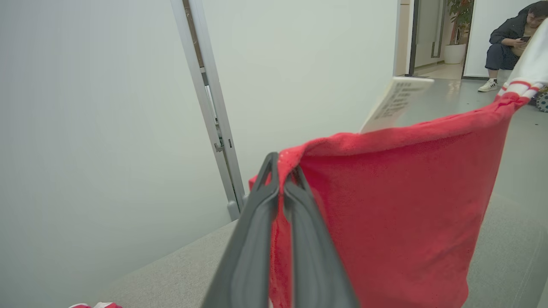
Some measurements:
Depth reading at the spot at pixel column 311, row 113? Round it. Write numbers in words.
three feet
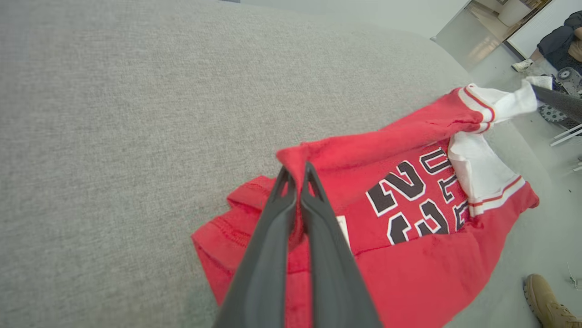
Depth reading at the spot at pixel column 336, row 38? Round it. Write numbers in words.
one foot
